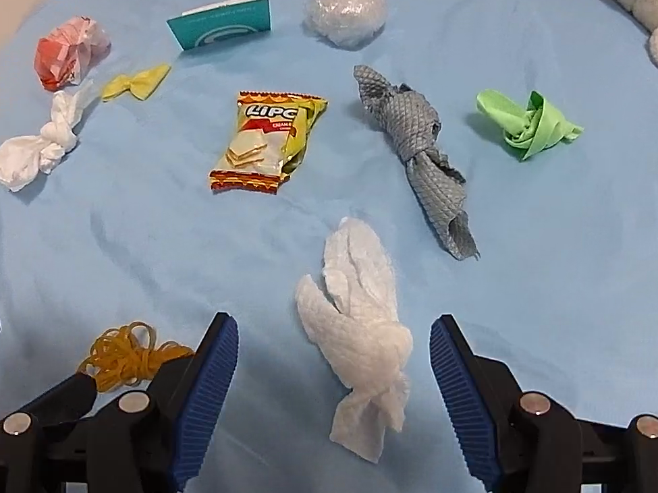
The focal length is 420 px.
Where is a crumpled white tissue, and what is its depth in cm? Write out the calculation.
Location: (361, 326)
Opposite edges: (319, 350), (407, 327)
Size in pixels = sqrt((407 - 319)^2 + (350 - 327)^2) = 91 px
True size ≈ 4.4 cm
Depth = focal length * true size / size in pixels = 420 * 4.4 / 91 = 20.3 cm
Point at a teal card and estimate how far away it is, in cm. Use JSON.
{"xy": [219, 21], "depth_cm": 33.2}
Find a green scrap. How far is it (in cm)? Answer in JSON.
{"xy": [527, 123], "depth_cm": 25.2}
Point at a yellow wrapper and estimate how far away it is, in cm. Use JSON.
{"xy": [135, 81], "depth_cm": 34.3}
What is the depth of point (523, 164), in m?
0.261
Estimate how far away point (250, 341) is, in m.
0.220
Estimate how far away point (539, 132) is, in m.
0.241
